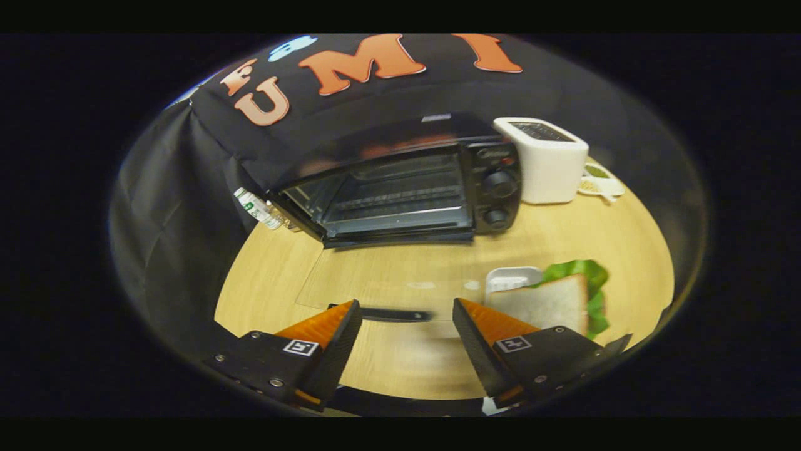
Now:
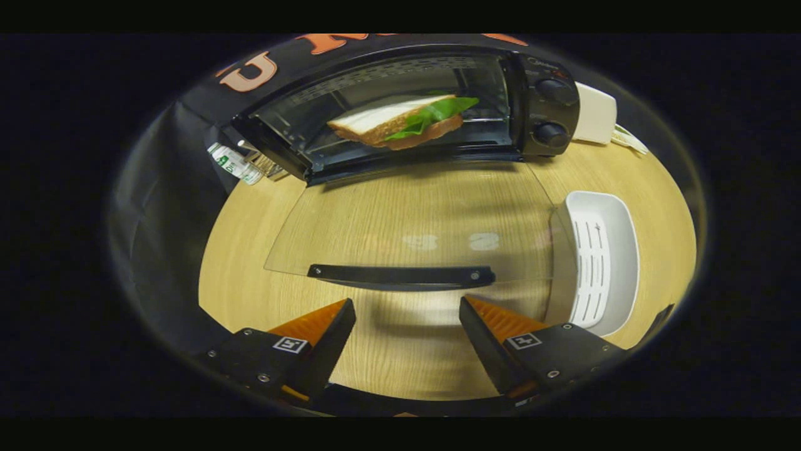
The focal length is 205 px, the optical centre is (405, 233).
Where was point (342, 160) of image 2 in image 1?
[349, 231]
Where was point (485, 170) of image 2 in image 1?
[450, 243]
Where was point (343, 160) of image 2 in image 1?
[350, 231]
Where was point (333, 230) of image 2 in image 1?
[343, 281]
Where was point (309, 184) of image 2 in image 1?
[325, 246]
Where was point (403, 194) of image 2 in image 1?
[392, 259]
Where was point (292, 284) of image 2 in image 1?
[311, 312]
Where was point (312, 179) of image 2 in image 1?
[327, 242]
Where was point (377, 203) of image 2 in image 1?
[374, 265]
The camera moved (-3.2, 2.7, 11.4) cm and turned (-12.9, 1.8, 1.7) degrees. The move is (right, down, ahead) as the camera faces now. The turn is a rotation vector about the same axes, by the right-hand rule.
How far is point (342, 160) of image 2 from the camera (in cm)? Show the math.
Match in image 1: (349, 231)
Lens distortion: too large to triangulate
Depth by eye: about 27.0 cm
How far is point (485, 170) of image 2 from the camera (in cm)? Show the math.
Match in image 1: (450, 243)
Lens distortion: too large to triangulate
Depth by eye: about 22.0 cm
